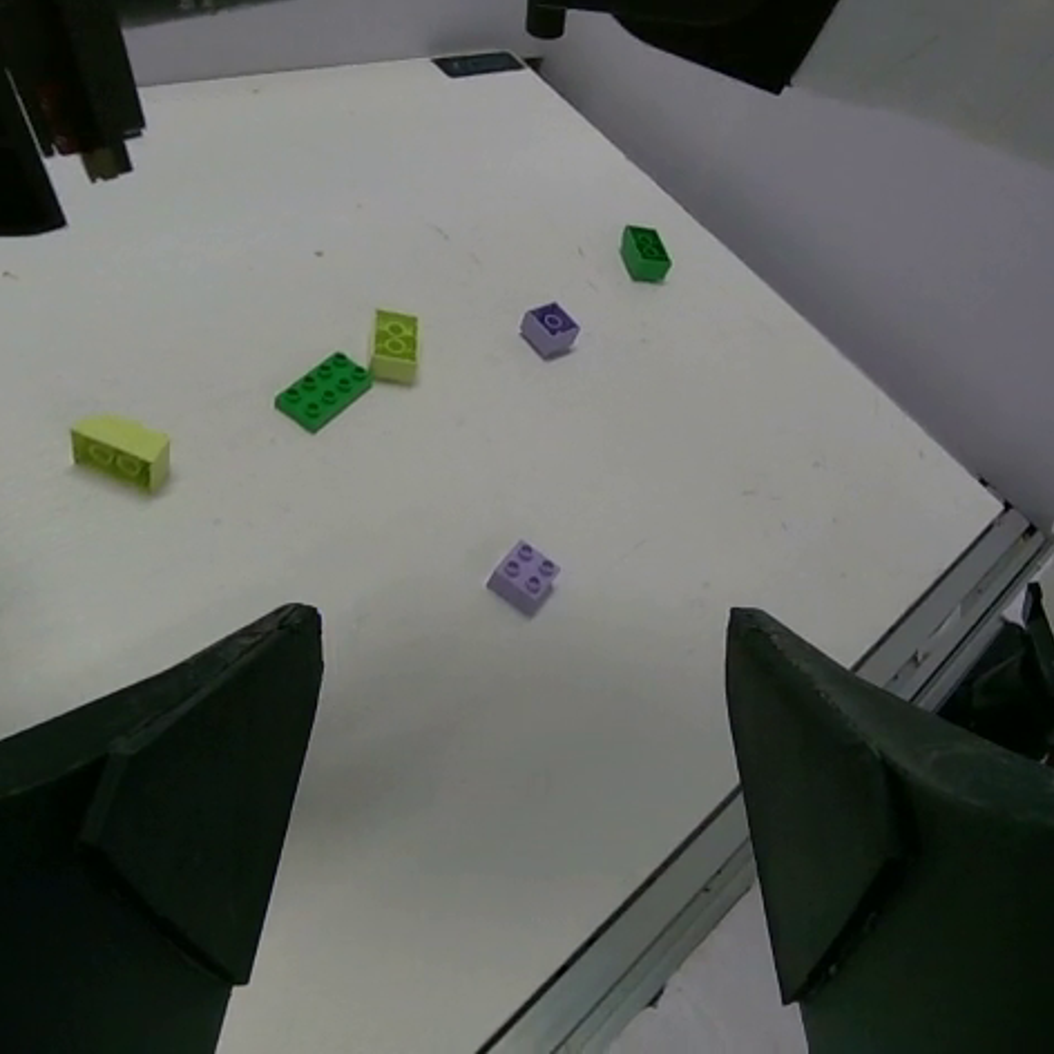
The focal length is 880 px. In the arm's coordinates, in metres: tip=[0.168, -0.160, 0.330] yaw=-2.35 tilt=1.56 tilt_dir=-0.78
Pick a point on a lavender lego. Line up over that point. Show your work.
Lavender lego: at (525, 575)
Where the gripper would land: (288, 990)
Error right in the picture ≈ 0.094 m
Error up in the picture ≈ 0.232 m
Picture right, in the arm's axes = (cos(yaw), sin(yaw)) = (cos(-2.35), sin(-2.35)) = (-0.703, -0.711)
Picture up, in the arm's axes = (-sin(yaw), cos(yaw)) = (0.711, -0.703)
Move = error right × picture right + error up × picture up = 0.094 × (-0.703, -0.711) + 0.232 × (0.711, -0.703) = (0.099, -0.230) m
Goal = tip + move = (0.168, -0.160) + (0.099, -0.230) = (0.267, -0.390) m
Length of the move = √(0.099² + (-0.230)²) = 0.250 m
Lined up already (within 0.02 m)? 0.250 ≥ 0.02, so no
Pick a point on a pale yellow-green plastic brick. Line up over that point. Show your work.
Pale yellow-green plastic brick: at (112, 445)
Where the gripper would land: (288, 990)
Error right in the picture ≈ -0.148 m
Error up in the picture ≈ 0.249 m
Picture right, in the arm's axes = (cos(yaw), sin(yaw)) = (cos(-2.35), sin(-2.35)) = (-0.703, -0.711)
Picture up, in the arm's axes = (-sin(yaw), cos(yaw)) = (0.711, -0.703)
Move = error right × picture right + error up × picture up = -0.148 × (-0.703, -0.711) + 0.249 × (0.711, -0.703) = (0.281, -0.070) m
Goal = tip + move = (0.168, -0.160) + (0.281, -0.070) = (0.449, -0.230) m
Length of the move = √(0.281² + (-0.070)²) = 0.290 m
Lined up already (within 0.02 m)? 0.290 ≥ 0.02, so no
